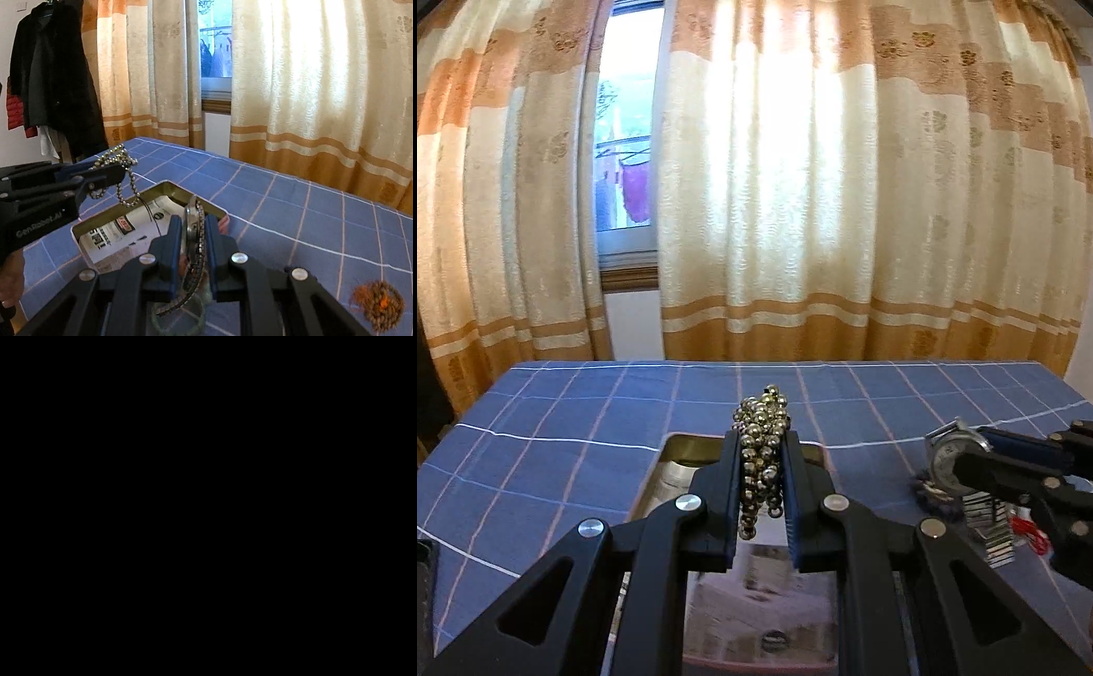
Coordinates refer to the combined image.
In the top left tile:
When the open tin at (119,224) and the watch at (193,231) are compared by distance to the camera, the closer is the watch.
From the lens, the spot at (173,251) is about 0.078m away.
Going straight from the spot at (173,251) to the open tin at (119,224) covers 0.267m.
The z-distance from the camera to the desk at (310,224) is 0.312m.
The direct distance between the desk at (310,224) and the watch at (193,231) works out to 0.289m.
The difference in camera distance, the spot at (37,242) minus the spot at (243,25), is -0.375m.
